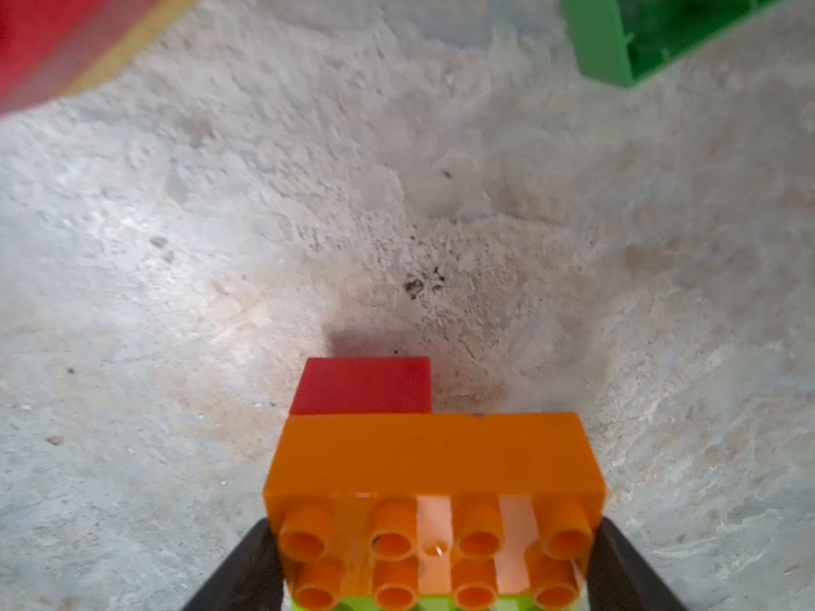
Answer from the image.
* **depth to the orange lego brick at <415, 506>:** 3 inches.
